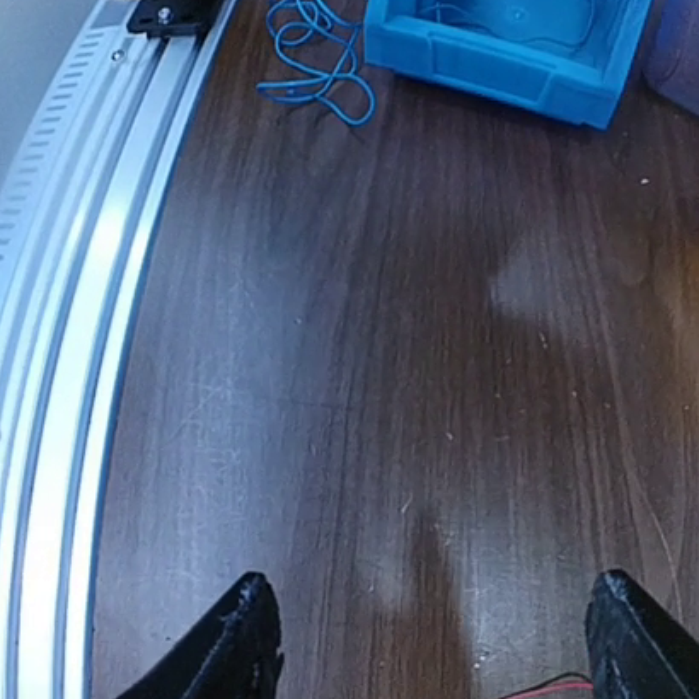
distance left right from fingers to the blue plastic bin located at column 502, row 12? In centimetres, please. 5.5 cm right or so.
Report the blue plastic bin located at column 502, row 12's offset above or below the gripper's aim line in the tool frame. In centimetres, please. The gripper should go 12.4 cm up.
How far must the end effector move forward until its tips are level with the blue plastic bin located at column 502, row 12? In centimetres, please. 38.4 cm ahead.
